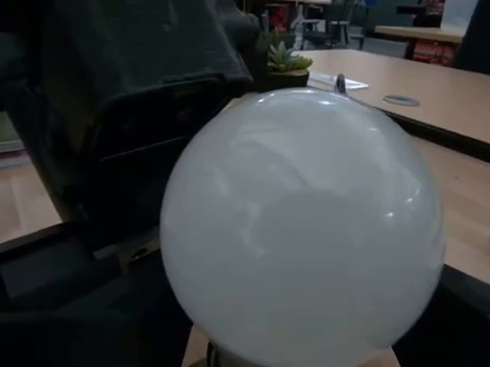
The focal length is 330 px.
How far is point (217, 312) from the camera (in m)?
0.062
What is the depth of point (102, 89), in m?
0.082
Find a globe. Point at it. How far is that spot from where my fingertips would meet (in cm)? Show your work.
Where the fingertips would meet: pixel (286, 241), depth ~ 10.9 cm
Globe: pixel (303, 229), depth ~ 5.9 cm
Ahead = object depth - fingertip depth = 5.9 - 10.9 = -5.0 cm
Right of the fingertips ~ -0.2 cm
Down from the fingertips ~ -1.1 cm
Straight-line distance = sqrt(ahead**2 + right**2 + down**2) = sqrt((-5.0)**2 + (-0.2)**2 + (-1.1)**2) = 5.1 cm
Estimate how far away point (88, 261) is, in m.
0.100
